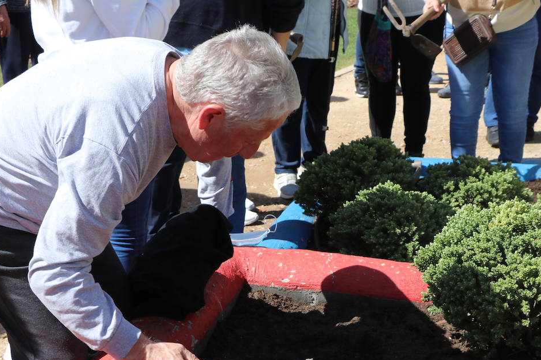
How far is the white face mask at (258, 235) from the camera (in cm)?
387.1
